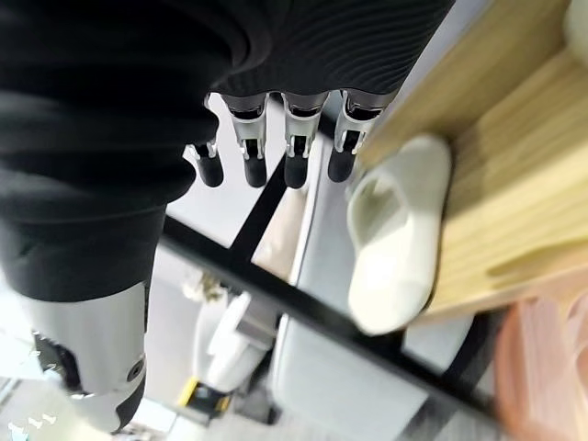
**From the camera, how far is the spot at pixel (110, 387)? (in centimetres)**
8.4 cm or so.

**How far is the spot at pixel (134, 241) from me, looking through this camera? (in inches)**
Maybe 2.6 in.

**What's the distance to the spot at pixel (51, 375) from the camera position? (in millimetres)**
That's 76 mm.

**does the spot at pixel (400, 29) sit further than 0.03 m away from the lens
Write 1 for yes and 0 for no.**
1

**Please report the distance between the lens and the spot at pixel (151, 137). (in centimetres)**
Looks like 5.4 cm.

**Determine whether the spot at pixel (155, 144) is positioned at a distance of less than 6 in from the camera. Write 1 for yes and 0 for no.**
1

